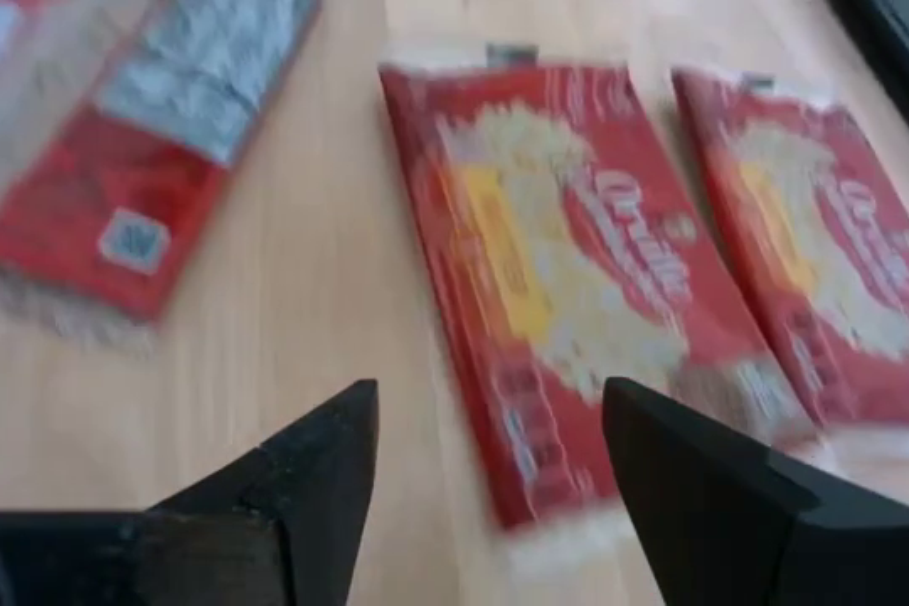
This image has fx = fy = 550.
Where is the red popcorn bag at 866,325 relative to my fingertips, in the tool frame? right by 146 millimeters / down by 20 millimeters / forward by 87 millimeters
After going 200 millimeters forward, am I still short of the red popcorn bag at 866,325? no
